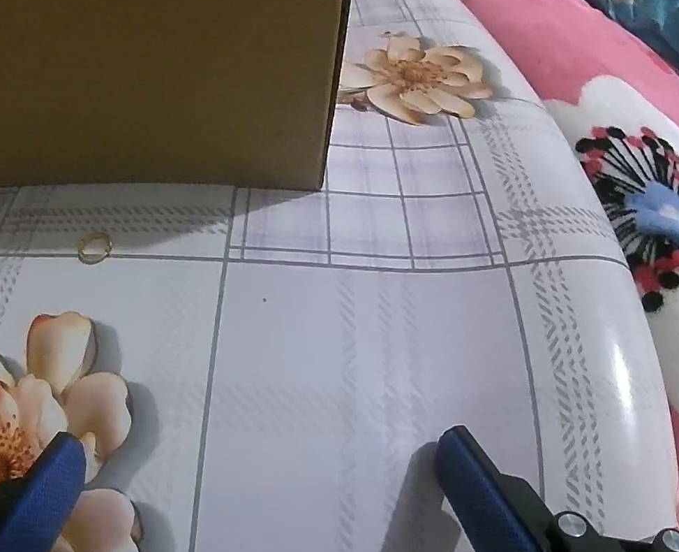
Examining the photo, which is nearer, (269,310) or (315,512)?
(315,512)

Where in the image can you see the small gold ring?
(93, 247)

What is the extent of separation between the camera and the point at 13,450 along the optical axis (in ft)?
0.29

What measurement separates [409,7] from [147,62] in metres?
0.22

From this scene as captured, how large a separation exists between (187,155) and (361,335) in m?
0.08

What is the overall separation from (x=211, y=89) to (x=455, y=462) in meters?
0.12

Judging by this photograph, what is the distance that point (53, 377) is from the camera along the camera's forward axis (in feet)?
0.34

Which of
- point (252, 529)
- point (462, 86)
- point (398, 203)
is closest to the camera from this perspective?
point (252, 529)

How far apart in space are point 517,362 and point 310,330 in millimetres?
62

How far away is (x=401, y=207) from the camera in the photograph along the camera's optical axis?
0.489ft

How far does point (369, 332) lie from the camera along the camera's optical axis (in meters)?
0.12

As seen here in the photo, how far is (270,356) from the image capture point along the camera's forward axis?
0.387 feet

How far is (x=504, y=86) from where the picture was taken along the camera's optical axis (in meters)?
0.19

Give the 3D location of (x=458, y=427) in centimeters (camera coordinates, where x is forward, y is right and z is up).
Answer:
(10.2, 3.2, -3.8)

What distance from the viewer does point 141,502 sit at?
0.09m

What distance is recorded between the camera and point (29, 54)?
9.1 cm

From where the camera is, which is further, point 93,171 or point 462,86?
point 462,86

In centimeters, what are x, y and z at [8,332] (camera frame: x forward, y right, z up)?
(10.8, -10.7, -1.7)
